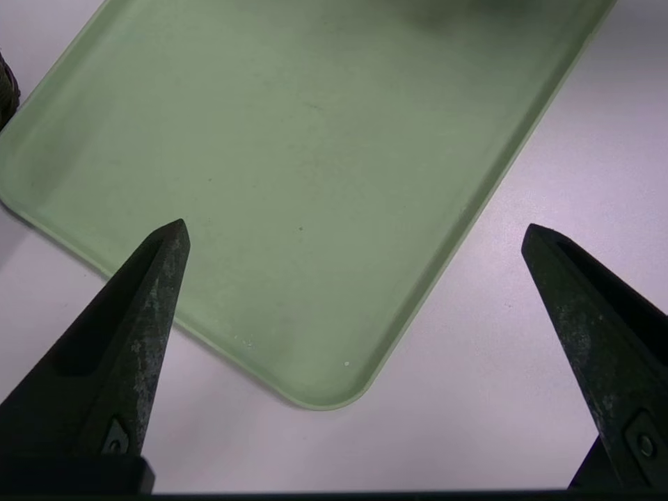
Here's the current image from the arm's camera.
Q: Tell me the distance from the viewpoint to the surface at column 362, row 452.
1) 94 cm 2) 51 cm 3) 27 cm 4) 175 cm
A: 3) 27 cm
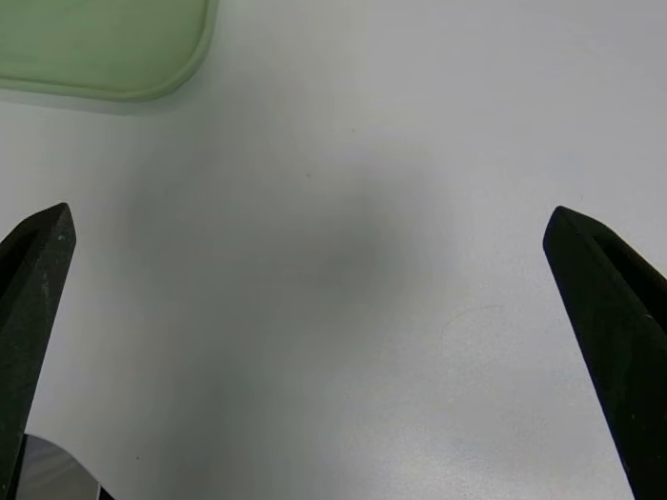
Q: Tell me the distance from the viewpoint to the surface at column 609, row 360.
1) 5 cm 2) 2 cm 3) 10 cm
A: 3) 10 cm
